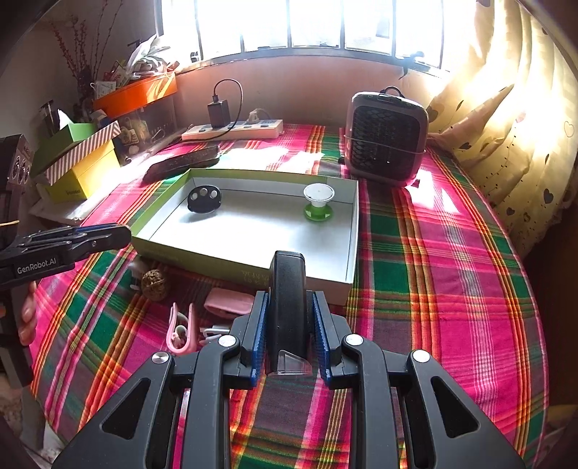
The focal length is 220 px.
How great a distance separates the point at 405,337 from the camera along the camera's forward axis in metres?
0.155

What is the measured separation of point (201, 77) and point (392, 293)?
0.736 metres

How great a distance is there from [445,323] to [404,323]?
0.046 meters

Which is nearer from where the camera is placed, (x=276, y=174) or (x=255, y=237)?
(x=255, y=237)

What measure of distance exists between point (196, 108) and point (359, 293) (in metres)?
0.718

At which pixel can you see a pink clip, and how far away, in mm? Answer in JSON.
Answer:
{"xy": [180, 331], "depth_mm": 159}

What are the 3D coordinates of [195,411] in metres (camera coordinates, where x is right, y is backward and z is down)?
(-0.025, -0.044, 0.047)

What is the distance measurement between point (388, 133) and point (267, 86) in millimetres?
431

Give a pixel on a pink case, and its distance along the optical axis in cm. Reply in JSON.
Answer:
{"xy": [230, 302], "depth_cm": 16.3}

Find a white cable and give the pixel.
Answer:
[212, 331]

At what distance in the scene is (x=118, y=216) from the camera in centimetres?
29.5

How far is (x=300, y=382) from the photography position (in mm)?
139

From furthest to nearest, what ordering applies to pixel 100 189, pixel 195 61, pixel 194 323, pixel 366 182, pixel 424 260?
pixel 195 61 > pixel 100 189 > pixel 366 182 > pixel 424 260 > pixel 194 323

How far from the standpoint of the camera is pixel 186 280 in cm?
20.5

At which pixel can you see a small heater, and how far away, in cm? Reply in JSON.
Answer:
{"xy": [385, 138], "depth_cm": 25.5}

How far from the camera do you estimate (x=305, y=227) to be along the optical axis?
9.74 inches

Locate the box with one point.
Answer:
(352, 231)

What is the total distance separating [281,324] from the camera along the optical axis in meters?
0.098

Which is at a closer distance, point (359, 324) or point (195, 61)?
point (359, 324)

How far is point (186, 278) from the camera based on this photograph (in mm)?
207

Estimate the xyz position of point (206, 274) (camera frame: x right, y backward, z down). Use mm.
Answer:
(-77, -202, 30)

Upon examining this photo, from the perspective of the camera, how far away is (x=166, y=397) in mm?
51
